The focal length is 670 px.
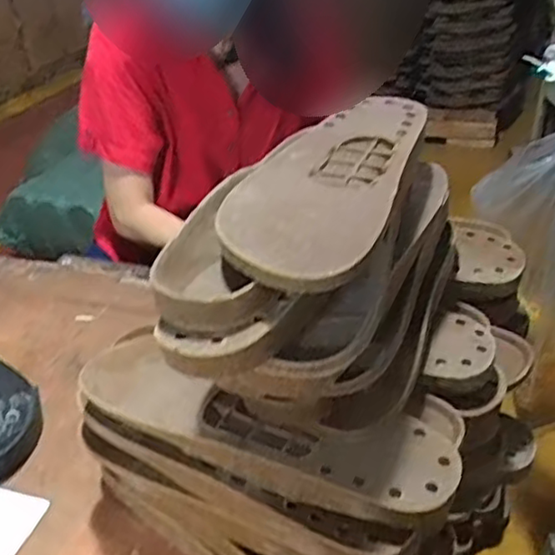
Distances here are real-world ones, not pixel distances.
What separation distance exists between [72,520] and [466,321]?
13.54 inches

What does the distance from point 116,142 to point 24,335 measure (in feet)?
1.218

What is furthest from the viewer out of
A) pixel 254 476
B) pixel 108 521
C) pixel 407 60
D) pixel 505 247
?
pixel 407 60

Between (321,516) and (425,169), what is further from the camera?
(425,169)

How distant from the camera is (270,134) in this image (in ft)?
3.406

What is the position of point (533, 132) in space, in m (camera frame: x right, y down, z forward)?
(1.030, -0.584, 2.691)

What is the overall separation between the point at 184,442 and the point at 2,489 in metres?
0.227

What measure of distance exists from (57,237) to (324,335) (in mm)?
1645

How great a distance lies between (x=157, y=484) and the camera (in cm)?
45.5

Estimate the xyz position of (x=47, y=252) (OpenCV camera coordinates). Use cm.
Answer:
(-67.6, -7.4, 197.2)

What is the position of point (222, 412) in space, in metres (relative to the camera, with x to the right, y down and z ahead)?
(-0.036, 0.087, 0.433)

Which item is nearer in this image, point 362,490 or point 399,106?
point 362,490

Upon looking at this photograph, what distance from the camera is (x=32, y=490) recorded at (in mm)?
551

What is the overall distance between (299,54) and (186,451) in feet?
3.180

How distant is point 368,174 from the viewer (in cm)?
42.2

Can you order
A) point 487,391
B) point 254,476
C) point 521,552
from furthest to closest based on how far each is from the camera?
point 521,552, point 487,391, point 254,476

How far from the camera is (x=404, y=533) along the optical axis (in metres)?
0.379

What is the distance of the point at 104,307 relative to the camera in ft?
2.559

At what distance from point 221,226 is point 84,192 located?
1.454 m

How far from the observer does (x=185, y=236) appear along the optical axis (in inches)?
15.01

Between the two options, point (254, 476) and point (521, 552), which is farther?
point (521, 552)

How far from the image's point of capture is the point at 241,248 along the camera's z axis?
34.1 centimetres

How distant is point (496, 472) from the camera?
1.676 feet
